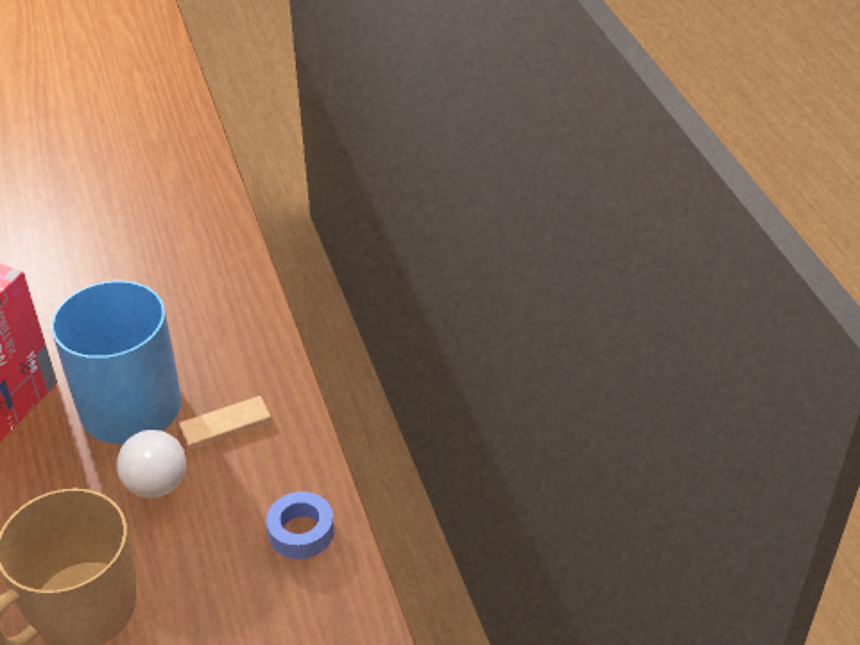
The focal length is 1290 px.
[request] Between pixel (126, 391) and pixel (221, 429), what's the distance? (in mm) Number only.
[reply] 92
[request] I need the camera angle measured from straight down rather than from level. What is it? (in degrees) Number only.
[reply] 46
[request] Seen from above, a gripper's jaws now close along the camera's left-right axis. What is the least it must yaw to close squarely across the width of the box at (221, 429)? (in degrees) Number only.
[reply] 66
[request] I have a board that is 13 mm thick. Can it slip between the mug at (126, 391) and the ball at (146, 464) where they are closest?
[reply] yes
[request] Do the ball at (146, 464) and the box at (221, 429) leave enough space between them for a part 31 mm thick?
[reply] no
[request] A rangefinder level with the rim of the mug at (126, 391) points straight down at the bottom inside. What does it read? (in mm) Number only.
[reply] 106
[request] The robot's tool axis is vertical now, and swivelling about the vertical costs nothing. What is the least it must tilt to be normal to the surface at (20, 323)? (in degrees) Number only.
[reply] 90
